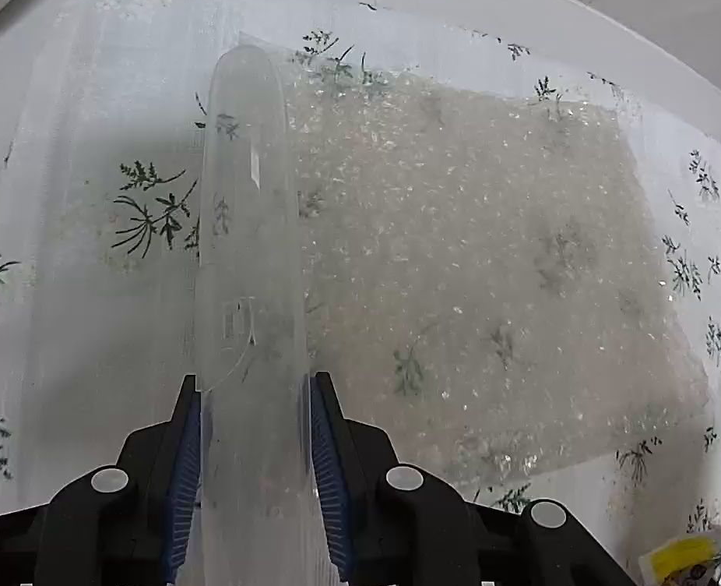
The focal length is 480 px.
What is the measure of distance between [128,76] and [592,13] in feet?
1.167

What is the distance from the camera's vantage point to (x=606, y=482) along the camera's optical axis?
18.8 cm

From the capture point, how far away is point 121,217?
5.87 inches

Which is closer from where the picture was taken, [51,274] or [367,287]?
[51,274]

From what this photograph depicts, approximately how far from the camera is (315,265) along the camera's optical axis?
0.553 feet

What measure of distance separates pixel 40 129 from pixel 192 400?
119 mm

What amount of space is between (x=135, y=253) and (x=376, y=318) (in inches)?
3.43

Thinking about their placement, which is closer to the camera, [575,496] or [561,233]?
[575,496]

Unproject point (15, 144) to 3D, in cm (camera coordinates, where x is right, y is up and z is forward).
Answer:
(-12.0, 5.4, 13.2)

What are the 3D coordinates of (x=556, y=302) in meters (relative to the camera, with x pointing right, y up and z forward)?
(0.088, -0.005, 0.200)

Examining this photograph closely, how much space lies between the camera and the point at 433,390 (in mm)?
171

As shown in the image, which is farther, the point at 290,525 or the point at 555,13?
the point at 555,13

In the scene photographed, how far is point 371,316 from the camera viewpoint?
0.171 metres

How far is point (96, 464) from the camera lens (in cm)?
12.6

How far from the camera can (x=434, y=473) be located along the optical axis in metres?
0.164

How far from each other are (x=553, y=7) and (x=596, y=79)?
0.089 metres

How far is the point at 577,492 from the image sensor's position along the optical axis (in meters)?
0.181

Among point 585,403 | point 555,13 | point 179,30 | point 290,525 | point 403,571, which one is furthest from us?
point 555,13

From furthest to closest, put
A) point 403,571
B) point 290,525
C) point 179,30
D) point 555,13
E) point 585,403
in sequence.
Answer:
point 555,13 → point 585,403 → point 179,30 → point 290,525 → point 403,571

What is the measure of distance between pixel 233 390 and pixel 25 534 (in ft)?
0.231

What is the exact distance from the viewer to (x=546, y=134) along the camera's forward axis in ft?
0.740

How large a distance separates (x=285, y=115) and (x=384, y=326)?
0.090m

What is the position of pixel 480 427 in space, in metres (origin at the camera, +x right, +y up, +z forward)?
(0.047, -0.050, 0.174)
